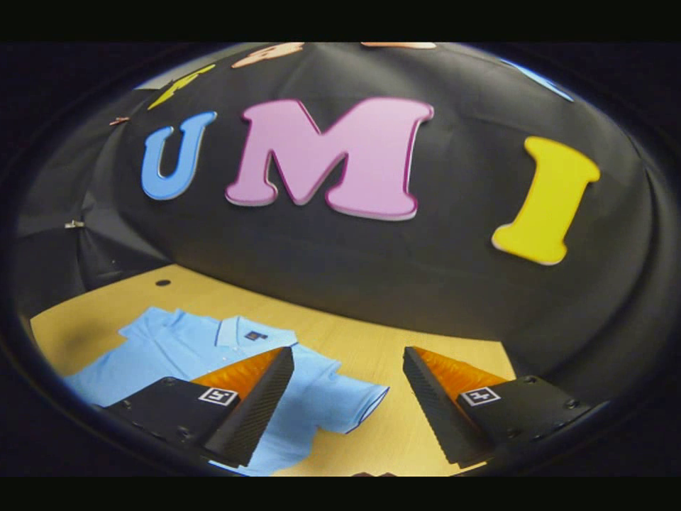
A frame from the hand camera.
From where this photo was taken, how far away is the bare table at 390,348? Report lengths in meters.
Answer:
0.449
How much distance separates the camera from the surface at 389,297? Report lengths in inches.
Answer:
18.3
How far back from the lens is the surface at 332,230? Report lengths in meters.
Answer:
0.409
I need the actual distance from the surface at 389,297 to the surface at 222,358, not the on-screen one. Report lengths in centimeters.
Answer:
38.7
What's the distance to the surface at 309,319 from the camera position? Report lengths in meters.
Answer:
0.526
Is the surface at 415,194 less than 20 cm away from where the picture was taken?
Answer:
No
